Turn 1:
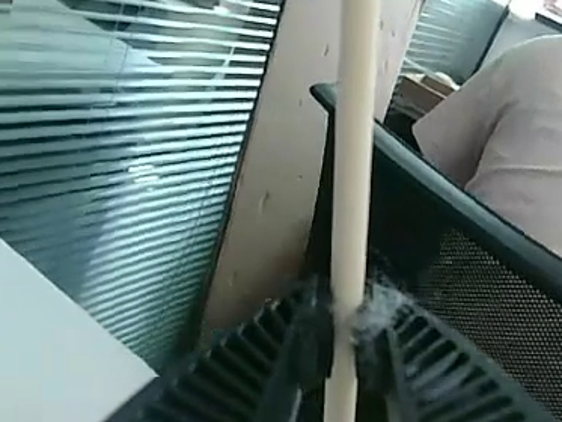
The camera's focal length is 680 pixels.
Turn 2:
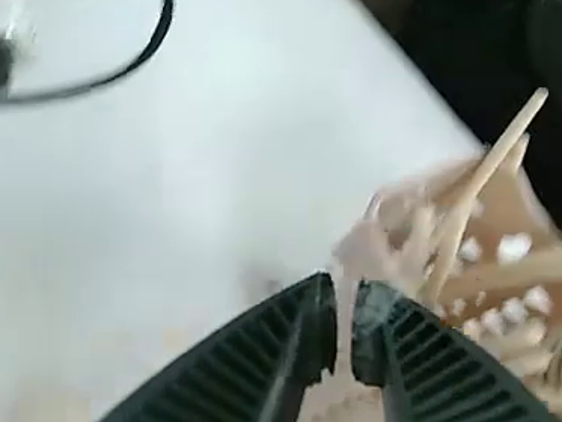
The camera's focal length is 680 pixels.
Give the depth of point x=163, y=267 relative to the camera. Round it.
about 37 cm
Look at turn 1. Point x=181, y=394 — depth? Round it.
about 10 cm
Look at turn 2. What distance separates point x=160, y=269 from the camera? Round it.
about 37 cm
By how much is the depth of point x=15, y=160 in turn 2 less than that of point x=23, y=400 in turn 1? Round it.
9 cm
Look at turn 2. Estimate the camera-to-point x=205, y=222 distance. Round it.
about 40 cm
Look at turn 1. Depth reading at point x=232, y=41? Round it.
about 100 cm
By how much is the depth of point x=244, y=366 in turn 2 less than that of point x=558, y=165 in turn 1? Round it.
60 cm
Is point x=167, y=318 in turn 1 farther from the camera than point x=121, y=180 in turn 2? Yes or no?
yes
